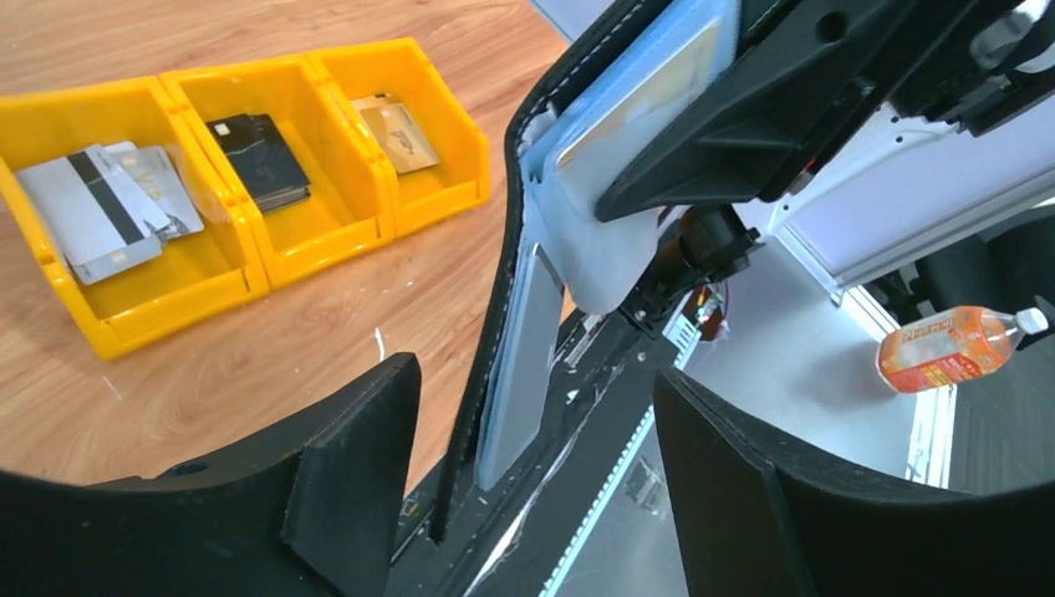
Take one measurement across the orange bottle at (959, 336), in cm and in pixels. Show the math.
True size: about 10.0 cm
Opposite edges: (950, 309), (973, 378)
Size in pixels = sqrt((973 - 950)^2 + (378 - 309)^2) = 73 px
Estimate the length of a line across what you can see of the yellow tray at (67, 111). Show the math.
True size: about 18.2 cm
Opposite edges: (63, 90), (187, 325)
Size in pixels = sqrt((187 - 63)^2 + (325 - 90)^2) = 266 px
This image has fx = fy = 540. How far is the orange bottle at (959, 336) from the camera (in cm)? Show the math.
Distance = focal length * true size / size in pixels = 540 * 10.0 / 73 = 74.0 cm
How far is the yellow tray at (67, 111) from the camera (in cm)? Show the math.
Distance = focal length * true size / size in pixels = 540 * 18.2 / 266 = 36.9 cm
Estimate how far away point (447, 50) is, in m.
0.68
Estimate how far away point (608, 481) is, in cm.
53.8
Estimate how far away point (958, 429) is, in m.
2.44
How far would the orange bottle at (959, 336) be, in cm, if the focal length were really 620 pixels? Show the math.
Distance = focal length * true size / size in pixels = 620 * 10.0 / 73 = 84.9 cm
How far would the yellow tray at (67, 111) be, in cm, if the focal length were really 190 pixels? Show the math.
Distance = focal length * true size / size in pixels = 190 * 18.2 / 266 = 13.0 cm
